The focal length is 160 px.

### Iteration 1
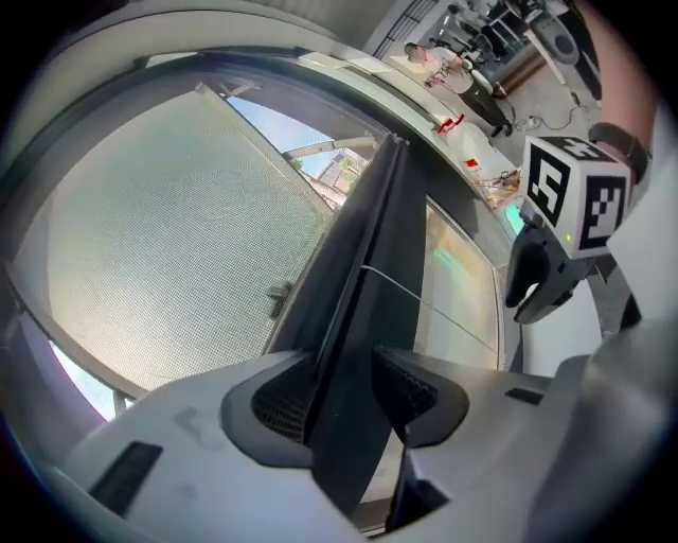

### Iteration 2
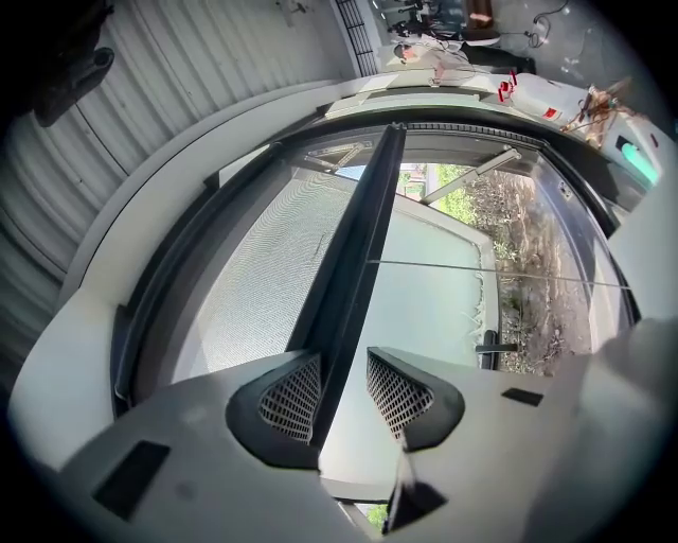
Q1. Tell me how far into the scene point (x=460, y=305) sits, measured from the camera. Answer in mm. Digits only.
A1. 379

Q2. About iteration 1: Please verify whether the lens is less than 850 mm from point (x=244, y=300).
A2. yes

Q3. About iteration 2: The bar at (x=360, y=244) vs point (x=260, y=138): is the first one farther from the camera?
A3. no

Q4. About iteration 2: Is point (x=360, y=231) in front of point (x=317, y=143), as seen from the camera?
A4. yes

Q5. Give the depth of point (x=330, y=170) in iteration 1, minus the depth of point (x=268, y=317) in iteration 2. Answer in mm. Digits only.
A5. 152

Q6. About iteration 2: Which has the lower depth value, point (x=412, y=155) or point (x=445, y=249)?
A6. point (x=412, y=155)

